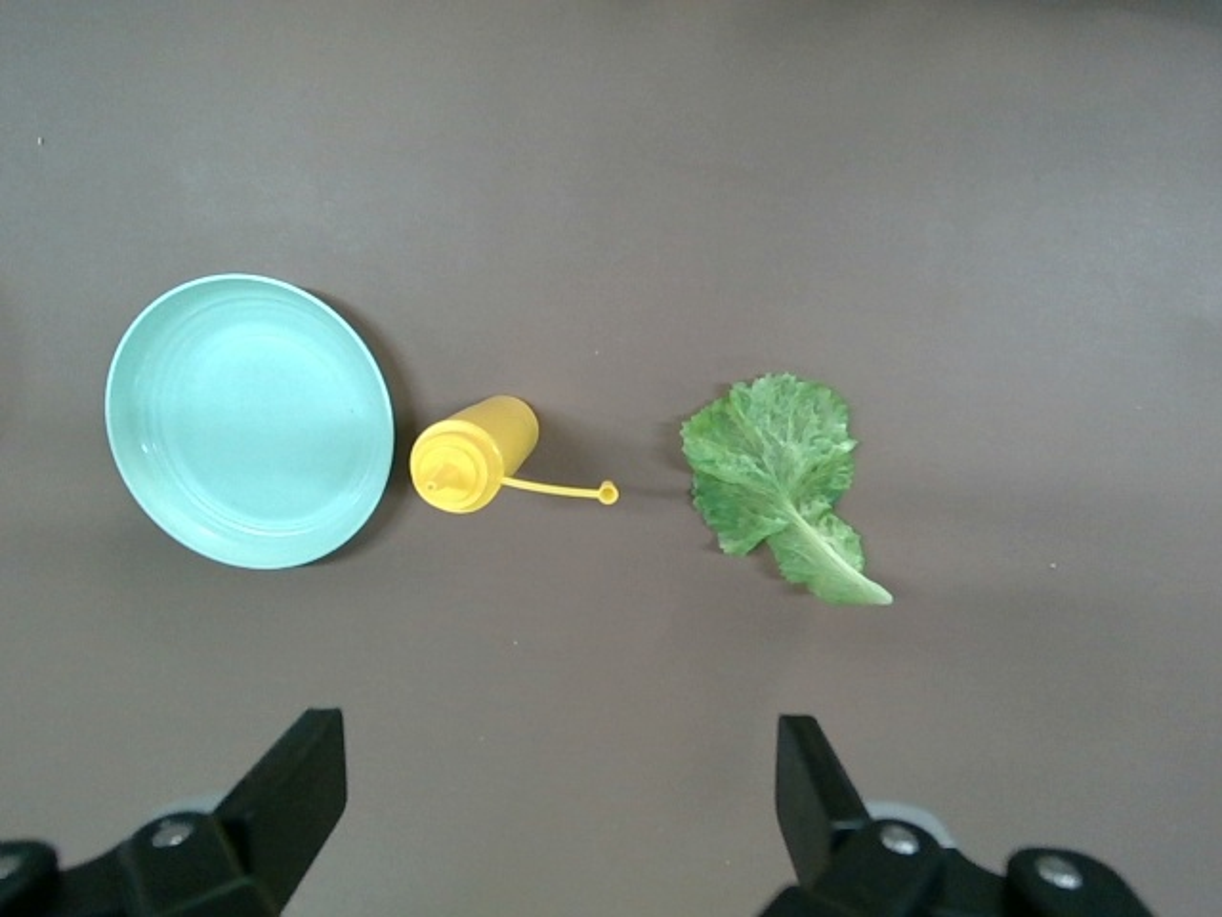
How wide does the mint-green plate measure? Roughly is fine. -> 20 centimetres, roughly.
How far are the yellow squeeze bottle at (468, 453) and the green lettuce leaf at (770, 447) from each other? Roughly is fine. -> Looks like 21 centimetres.
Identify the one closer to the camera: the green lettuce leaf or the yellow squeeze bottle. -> The yellow squeeze bottle is in front.
